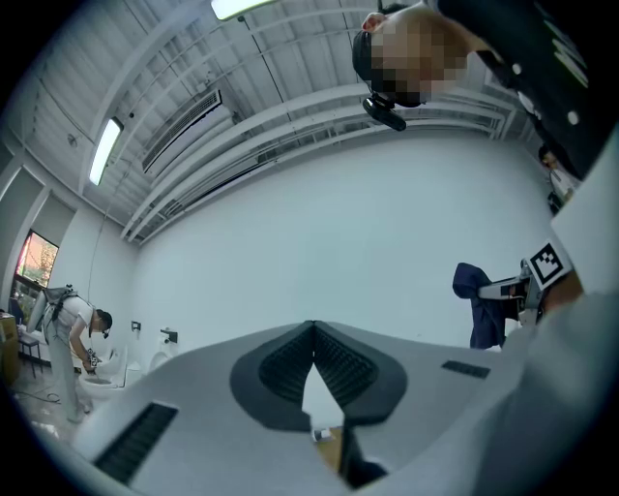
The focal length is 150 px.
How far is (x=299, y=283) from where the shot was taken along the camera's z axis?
0.756 meters

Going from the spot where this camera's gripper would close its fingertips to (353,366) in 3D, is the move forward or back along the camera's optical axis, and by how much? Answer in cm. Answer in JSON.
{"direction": "back", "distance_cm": 4.7}

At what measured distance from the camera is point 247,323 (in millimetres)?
744

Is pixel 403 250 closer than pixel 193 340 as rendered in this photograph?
Yes

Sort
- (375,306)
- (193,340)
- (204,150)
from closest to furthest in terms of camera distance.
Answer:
1. (375,306)
2. (193,340)
3. (204,150)

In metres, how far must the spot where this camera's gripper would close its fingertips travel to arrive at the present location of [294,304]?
0.652

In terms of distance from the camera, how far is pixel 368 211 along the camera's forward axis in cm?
81.1

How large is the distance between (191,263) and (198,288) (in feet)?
1.001

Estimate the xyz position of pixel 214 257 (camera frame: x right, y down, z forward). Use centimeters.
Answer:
(-75.2, 6.7, 104.1)

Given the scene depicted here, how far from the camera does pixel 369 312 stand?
1.959 ft

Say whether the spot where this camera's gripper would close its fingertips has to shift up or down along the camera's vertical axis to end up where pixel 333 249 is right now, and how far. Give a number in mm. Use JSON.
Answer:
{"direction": "up", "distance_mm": 50}

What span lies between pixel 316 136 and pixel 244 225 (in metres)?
1.006

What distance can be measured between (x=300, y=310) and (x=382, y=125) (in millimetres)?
1505

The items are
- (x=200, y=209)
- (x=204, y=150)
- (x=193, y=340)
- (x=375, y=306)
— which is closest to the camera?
(x=375, y=306)

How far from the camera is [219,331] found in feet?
2.517

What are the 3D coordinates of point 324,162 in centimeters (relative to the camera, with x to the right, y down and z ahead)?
(13.2, -73.0, 111.8)

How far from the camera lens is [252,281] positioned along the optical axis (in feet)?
2.772

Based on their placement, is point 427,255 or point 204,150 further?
point 204,150

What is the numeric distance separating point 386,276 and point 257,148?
142.1 centimetres

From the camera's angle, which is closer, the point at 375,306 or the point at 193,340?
the point at 375,306

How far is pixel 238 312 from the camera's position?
0.786m

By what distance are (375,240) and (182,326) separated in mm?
1535

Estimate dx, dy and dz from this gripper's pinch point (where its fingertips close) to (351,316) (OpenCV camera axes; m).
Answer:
(0.187, 0.254, 0.504)

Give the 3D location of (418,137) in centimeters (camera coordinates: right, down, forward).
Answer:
(103.1, -105.4, 97.6)

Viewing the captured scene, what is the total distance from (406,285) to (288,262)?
62.3 centimetres

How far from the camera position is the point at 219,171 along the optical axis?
4.069 feet

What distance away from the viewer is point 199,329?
813mm
